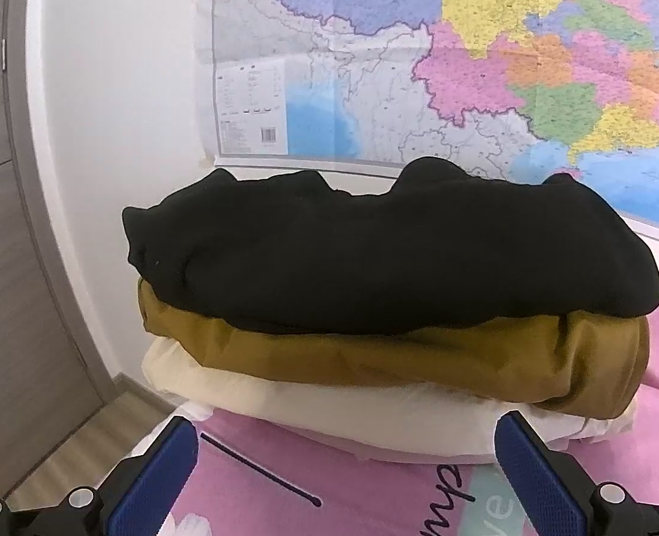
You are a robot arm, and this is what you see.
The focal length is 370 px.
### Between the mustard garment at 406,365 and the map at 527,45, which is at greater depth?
the map

